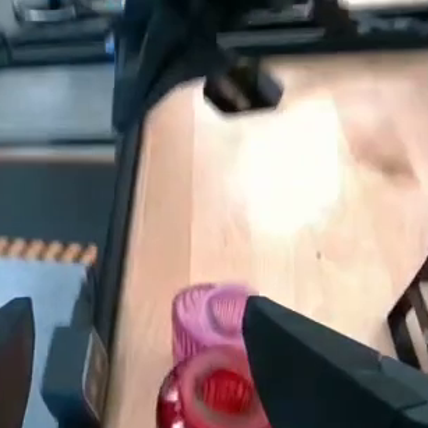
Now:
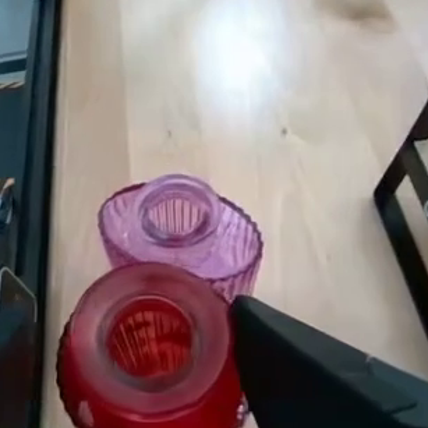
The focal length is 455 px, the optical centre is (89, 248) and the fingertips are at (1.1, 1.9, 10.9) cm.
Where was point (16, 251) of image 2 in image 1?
[93, 316]
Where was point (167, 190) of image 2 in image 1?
[230, 293]
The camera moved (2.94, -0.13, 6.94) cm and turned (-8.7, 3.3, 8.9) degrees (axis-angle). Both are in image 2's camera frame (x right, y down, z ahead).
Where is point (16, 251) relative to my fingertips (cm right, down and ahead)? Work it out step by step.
Match in image 1: (93, 316)
Lens distortion: small
Corrected for the turn = (93, 316) rotated by (8.7, -3.3, -8.9) degrees = (72, 247)
Shift in x = 72 - 16 = 56 px
Pixels from centre = 72 - 89 = -17 px
Depth = (focal length * move right - pixels from centre * move ahead) / shift = (455 * 2.94 - (-17) * 6.94) / 56 = (1337.7 - (-117.98)) / 56 = 1455.68 / 56 = 26.0 cm
Right of the camera = (x - centre x) * depth / focal length = (16 - 89) * 26.0 / 455 = -4.2 cm
Down from the camera = (y - centre y) * depth / focal length = (251 - 248) * 26.0 / 455 = 0.2 cm
Offset = (right, down, depth) - fingertips = (-4.2, 0.2, 26.0) - (1.1, 1.9, 10.9) = (-5.3, -1.7, 15.1) cm
Would closing now pinch that exact spot? no
